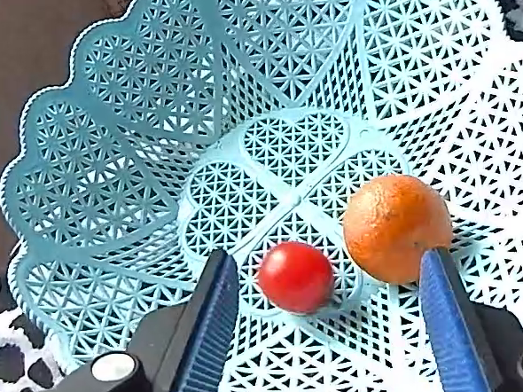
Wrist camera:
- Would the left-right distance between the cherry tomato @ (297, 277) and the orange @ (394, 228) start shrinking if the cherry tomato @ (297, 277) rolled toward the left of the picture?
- No
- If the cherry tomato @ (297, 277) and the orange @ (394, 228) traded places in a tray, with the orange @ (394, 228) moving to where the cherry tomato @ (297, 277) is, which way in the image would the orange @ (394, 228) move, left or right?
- Left
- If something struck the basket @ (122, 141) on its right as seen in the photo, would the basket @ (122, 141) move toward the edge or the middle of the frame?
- The edge
